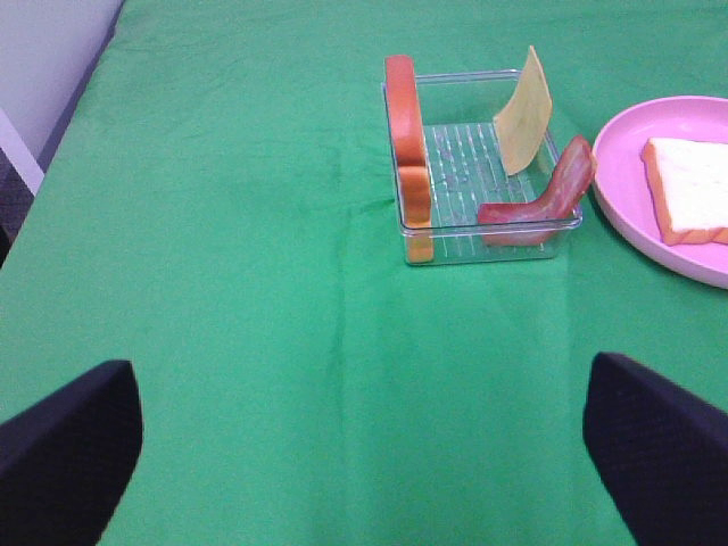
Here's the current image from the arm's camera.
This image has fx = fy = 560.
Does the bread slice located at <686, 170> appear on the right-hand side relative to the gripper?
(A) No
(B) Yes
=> (B)
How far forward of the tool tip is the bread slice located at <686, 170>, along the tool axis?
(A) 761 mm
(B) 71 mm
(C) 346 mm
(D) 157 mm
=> (C)
